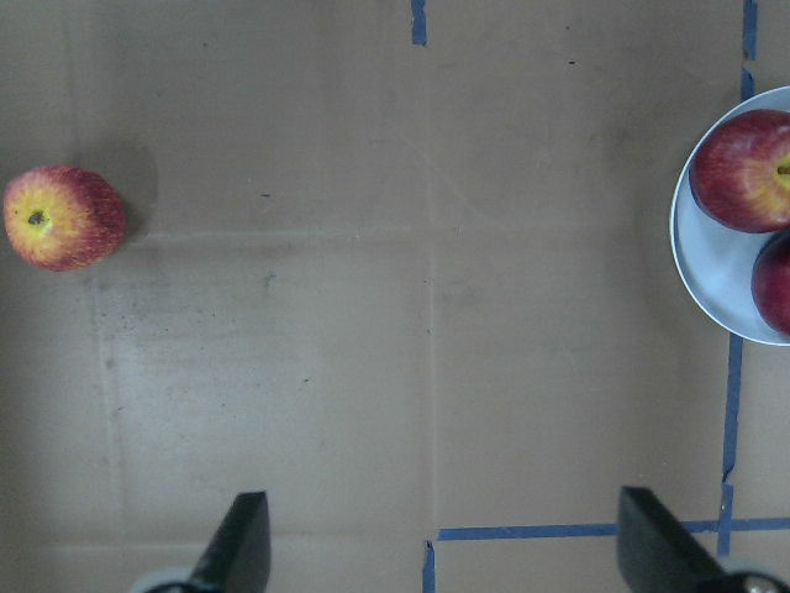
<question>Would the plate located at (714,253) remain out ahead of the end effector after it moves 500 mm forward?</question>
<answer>No</answer>
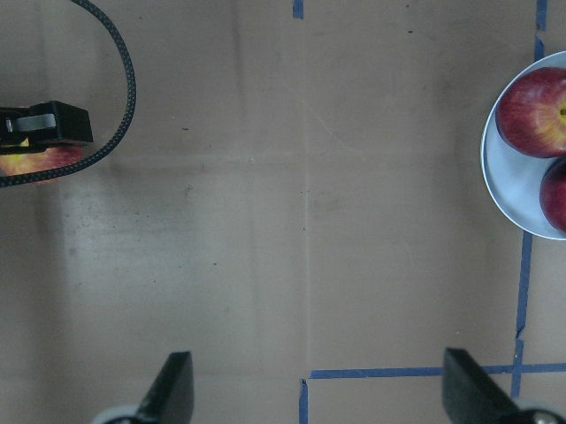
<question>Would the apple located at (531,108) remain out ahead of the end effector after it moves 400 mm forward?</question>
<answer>No</answer>
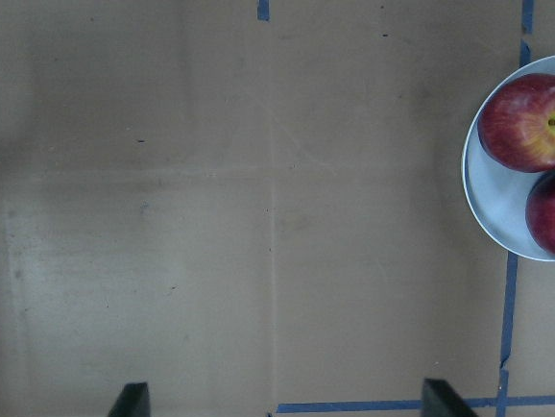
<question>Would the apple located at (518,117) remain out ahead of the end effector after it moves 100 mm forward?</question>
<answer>Yes</answer>
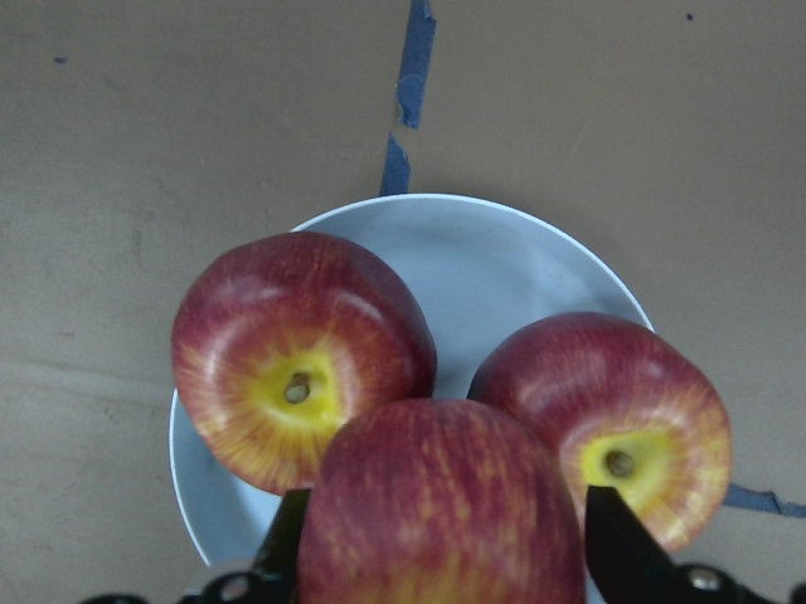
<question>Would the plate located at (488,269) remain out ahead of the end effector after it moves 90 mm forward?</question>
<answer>No</answer>
